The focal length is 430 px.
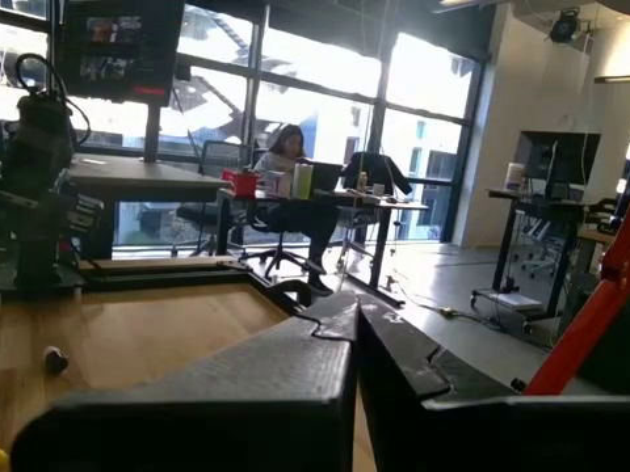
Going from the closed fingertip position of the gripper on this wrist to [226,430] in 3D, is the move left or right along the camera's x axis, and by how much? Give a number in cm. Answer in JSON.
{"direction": "left", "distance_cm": 1.9}

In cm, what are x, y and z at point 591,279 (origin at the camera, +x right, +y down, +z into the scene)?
(181.0, 28.7, 275.1)

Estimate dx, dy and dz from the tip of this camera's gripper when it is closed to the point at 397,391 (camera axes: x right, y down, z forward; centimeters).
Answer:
(0.1, 0.6, -4.1)

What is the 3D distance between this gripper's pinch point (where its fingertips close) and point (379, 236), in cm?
338.9

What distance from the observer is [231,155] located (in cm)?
358.8

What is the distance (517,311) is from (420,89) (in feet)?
8.80

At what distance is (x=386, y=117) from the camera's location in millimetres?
4590

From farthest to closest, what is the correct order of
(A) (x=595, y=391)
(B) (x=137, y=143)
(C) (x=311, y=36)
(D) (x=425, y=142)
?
1. (D) (x=425, y=142)
2. (C) (x=311, y=36)
3. (B) (x=137, y=143)
4. (A) (x=595, y=391)

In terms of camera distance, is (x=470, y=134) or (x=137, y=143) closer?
(x=137, y=143)

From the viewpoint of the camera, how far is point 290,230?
3.13 m

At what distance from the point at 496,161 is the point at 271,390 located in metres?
5.64

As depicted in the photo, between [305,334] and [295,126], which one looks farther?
[295,126]

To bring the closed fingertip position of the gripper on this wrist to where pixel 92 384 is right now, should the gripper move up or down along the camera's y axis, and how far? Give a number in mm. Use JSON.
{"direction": "down", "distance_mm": 149}

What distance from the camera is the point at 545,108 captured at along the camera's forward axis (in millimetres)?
5132

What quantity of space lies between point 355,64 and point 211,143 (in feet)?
5.50

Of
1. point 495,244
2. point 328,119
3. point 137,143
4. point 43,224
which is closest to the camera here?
point 43,224

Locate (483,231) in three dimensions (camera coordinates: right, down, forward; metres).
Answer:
(2.109, -0.059, 5.293)

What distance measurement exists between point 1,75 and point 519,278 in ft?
14.86

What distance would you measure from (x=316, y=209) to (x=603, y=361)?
2.02m

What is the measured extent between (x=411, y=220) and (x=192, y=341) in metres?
4.71

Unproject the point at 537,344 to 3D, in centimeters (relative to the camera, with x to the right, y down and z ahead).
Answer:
(155.7, 75.6, 294.9)

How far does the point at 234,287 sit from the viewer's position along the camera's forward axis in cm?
84.4

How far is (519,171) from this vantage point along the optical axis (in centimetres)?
329.6

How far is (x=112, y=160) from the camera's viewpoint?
147.6cm

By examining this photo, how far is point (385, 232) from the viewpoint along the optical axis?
3.46m

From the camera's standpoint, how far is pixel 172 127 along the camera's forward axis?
11.456 feet
